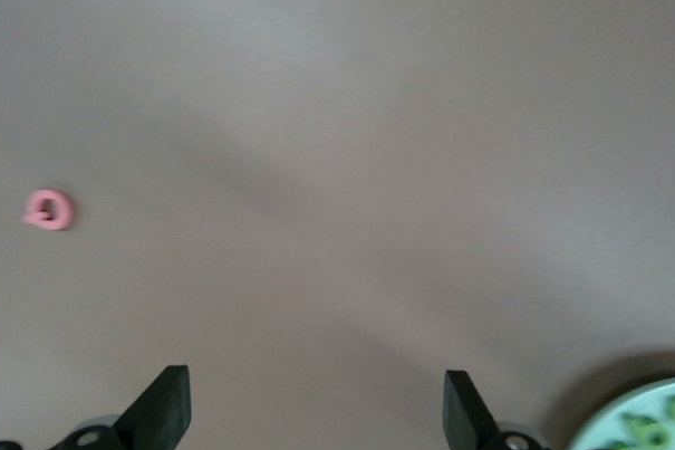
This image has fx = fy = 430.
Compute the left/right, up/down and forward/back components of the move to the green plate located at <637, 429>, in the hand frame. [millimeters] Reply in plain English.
From the current fingertip position, the green plate located at <637, 429> is reached by moving 218 millimetres right, 94 millimetres down and 134 millimetres forward.
